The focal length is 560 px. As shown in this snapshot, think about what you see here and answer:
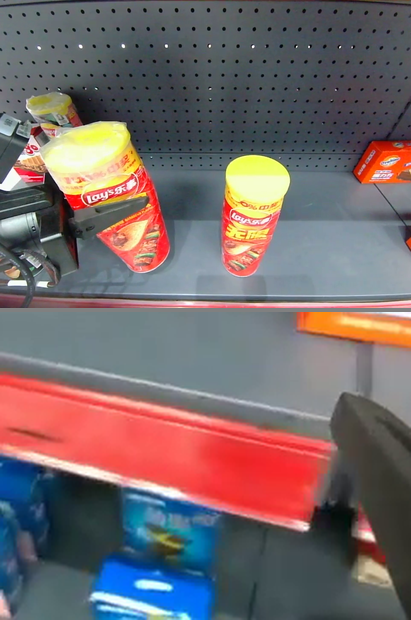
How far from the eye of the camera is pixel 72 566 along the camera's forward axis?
623 millimetres

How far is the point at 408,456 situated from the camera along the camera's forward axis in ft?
0.364

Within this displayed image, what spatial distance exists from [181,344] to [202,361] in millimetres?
15

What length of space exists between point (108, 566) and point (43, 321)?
0.290 m

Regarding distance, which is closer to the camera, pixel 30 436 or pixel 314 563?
pixel 30 436

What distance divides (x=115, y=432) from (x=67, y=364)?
1.51 inches

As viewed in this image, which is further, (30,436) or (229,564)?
(229,564)

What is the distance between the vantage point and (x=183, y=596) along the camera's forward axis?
495 millimetres

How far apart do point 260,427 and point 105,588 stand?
0.986ft

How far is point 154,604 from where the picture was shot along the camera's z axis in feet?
1.606

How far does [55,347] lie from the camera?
254 mm

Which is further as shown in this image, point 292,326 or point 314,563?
point 314,563

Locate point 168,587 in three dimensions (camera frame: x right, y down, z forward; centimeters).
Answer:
(-3.5, 10.5, 50.0)

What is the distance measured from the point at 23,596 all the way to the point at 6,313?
0.408 meters

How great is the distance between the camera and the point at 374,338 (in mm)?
265

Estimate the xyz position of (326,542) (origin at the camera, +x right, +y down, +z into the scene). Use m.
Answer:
(0.132, 0.086, 0.686)

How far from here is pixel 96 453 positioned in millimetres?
260

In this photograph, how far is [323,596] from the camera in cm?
64.8

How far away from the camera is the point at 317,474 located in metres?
0.244

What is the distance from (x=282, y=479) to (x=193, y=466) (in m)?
0.038

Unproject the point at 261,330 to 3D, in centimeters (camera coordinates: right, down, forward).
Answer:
(2.5, -6.5, 27.1)
